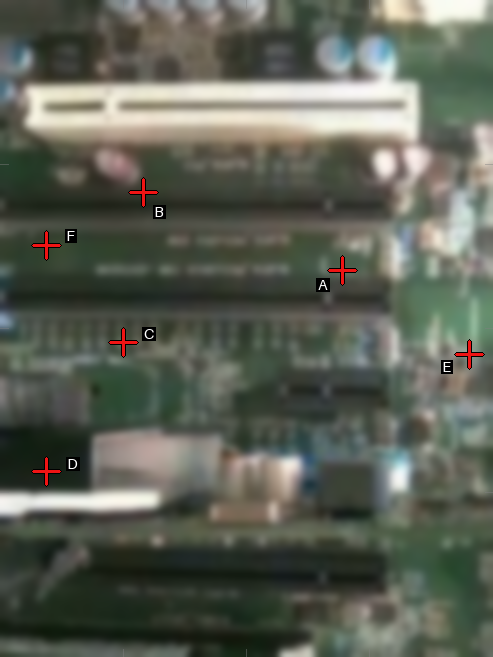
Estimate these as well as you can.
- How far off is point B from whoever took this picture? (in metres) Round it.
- 0.23 m
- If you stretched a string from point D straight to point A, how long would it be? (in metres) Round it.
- 0.12 m
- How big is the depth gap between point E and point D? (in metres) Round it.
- 0.10 m
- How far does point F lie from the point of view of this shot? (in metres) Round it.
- 0.24 m
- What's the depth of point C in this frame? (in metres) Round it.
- 0.23 m
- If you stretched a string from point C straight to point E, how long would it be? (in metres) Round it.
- 0.08 m
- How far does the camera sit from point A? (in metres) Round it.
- 0.22 m
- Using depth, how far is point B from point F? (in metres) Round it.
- 0.03 m
